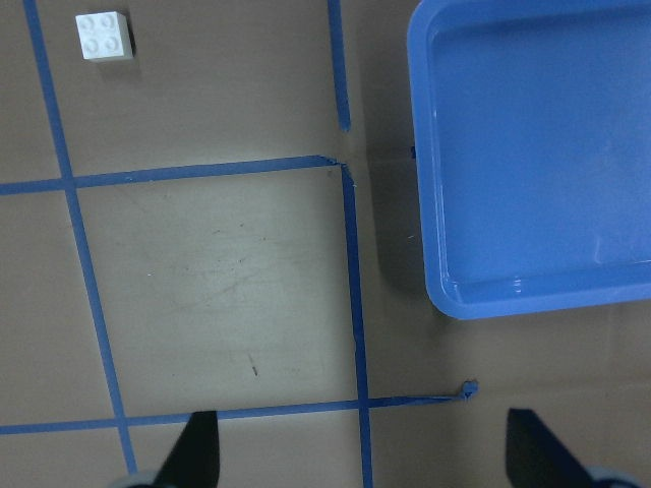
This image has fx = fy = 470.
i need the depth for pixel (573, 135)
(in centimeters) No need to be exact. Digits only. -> 40
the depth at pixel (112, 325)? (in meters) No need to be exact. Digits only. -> 0.44
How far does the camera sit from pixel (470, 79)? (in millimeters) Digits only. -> 387
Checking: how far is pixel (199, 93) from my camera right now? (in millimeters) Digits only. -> 392
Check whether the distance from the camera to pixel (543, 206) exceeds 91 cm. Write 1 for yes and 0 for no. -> 0
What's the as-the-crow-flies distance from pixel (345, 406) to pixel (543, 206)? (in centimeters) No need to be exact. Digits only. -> 26
